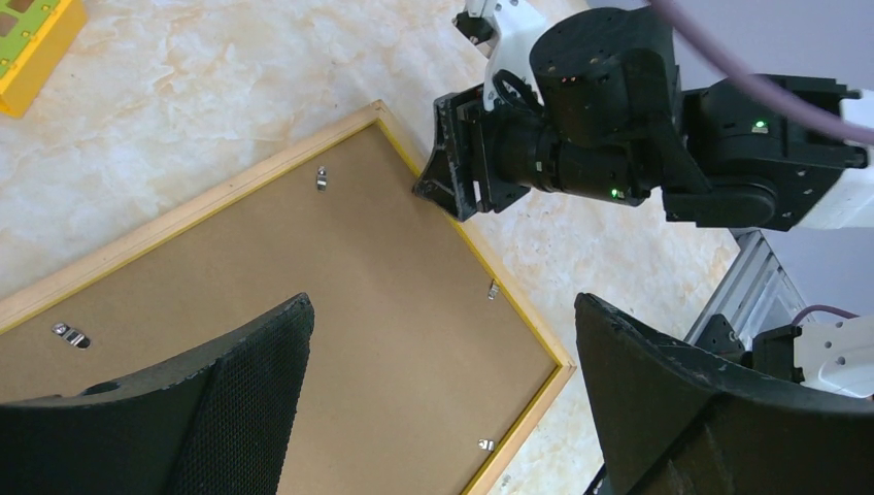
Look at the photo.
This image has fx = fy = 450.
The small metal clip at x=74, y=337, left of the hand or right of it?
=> left
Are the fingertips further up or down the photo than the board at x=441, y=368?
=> up
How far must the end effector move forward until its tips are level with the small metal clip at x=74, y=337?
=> 5.9 cm
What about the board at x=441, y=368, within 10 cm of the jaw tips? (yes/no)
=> no
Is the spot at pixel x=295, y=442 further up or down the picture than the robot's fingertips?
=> down
